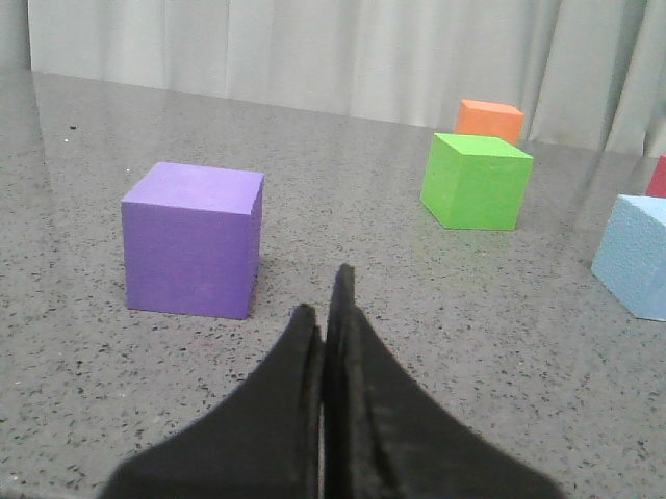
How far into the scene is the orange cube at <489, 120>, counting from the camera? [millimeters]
About 575 millimeters.
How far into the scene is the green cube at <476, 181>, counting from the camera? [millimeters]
About 392 millimeters.
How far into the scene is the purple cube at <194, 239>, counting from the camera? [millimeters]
About 244 millimeters.
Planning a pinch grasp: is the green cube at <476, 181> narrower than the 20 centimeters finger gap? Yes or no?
Yes.
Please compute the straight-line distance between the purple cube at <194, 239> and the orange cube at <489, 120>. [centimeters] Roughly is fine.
About 43 centimeters.
